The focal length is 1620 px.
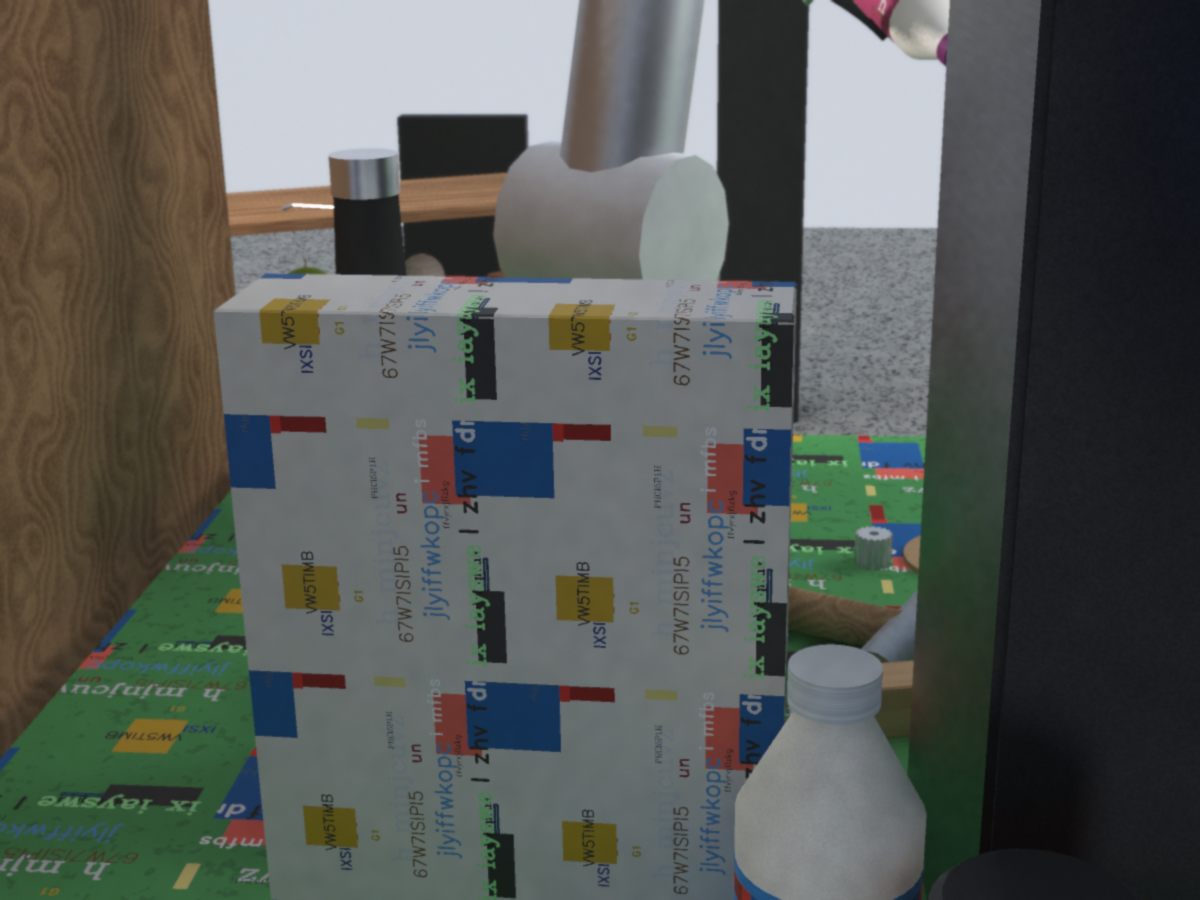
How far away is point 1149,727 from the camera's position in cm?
51.3

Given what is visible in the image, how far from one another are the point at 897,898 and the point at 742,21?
108.69 inches

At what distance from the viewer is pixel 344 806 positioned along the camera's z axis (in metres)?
0.604

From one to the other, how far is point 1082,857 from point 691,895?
5.67 inches

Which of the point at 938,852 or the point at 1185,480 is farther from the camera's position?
the point at 938,852

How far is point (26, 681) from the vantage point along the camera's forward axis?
3.025ft

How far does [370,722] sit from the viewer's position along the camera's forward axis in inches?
23.25

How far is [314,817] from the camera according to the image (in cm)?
60.7

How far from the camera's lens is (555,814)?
23.35 inches

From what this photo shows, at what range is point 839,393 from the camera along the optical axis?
3.548 meters

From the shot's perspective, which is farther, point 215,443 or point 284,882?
point 215,443

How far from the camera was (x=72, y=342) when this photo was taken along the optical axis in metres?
0.976

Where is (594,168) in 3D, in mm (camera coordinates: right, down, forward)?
(-3, -174, 1002)

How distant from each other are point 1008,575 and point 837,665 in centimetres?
6.1

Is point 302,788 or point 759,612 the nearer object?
point 759,612

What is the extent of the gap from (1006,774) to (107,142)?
2.399 ft

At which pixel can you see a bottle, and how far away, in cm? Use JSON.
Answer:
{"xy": [912, 25], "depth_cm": 130.2}

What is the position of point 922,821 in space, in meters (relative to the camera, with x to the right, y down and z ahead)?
(0.105, 0.121, 0.527)
